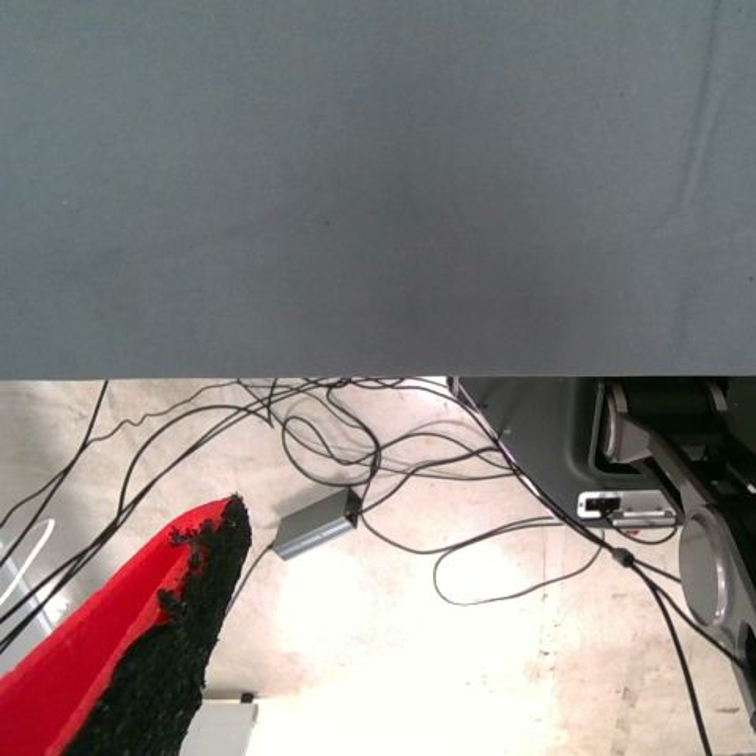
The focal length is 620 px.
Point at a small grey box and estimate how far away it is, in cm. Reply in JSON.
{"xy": [333, 515], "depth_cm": 144.8}
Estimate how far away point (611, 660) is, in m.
1.848
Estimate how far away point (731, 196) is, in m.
0.217
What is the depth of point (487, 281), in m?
0.232
